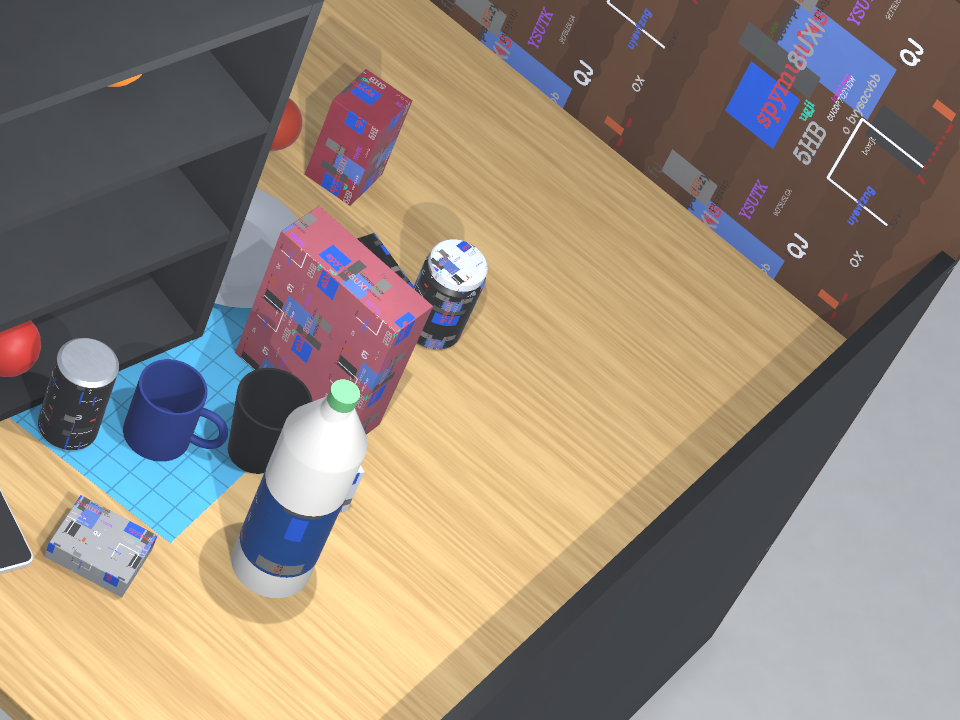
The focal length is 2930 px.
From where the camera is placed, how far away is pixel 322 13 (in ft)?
12.120

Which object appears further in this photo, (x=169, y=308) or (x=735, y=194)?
(x=735, y=194)

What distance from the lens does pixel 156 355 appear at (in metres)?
3.280

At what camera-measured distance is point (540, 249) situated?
355.5cm

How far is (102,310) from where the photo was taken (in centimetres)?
327.8

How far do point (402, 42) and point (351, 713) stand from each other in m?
1.002

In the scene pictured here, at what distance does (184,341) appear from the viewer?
10.821 feet

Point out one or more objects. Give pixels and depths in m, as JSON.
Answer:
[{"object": "can", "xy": [78, 394], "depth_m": 3.084}, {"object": "cup", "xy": [262, 415], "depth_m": 3.235}]

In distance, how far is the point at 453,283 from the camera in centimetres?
331.3

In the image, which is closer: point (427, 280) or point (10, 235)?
point (10, 235)

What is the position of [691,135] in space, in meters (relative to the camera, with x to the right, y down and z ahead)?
(0.260, -0.276, 3.604)

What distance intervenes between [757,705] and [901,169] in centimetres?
93.5

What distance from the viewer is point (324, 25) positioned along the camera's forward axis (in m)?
3.682

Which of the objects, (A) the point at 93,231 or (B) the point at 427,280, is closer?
(A) the point at 93,231

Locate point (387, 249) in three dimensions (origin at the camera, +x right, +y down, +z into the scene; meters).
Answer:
(-0.110, -0.131, 3.481)

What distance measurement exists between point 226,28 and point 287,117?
63.6 centimetres

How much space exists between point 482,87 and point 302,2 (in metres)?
0.818

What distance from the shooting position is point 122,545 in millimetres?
3076
